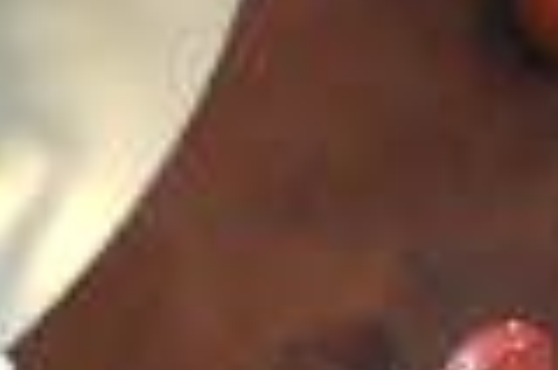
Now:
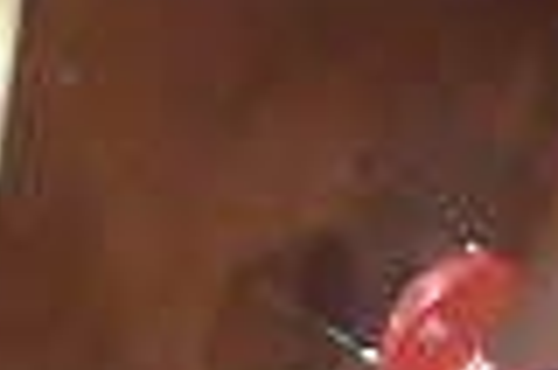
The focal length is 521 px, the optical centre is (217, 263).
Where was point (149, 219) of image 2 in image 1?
[217, 286]
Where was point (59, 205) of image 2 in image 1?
[139, 260]
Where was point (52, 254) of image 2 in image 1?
[127, 306]
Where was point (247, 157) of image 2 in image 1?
[307, 238]
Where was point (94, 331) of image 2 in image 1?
out of view
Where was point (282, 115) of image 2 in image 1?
[338, 204]
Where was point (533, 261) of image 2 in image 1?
out of view
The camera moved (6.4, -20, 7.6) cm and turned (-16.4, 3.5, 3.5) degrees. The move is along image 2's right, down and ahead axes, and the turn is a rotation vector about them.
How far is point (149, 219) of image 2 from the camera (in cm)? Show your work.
Match in image 1: (217, 286)
Lens distortion: small
Without the rotation = (217, 286) rotated by (16.4, -3.5, -3.5) degrees = (181, 135)
Shift in y = 135 - 219 = -84 px
Pixels from centre = 135 - 263 = -128 px
Depth = (focal length × move down - pixels from centre × move ahead) / shift = (521 × (-20) - (-128) × 7.6) / (-84) = (-10420 - (-972.8)) / (-84) = -9447.2 / (-84) = 112.5 cm
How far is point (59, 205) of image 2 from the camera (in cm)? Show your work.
Match in image 1: (139, 260)
Lens distortion: small
Without the rotation = (139, 260) rotated by (16.4, -3.5, -3.5) degrees = (97, 112)
Shift in y = 112 - 205 = -93 px
Pixels from centre = 112 - 263 = -151 px
Depth = (focal length × move down - pixels from centre × move ahead) / shift = (521 × (-20) - (-151) × 7.6) / (-93) = (-10420 - (-1147.6)) / (-93) = -9272.4 / (-93) = 99.7 cm
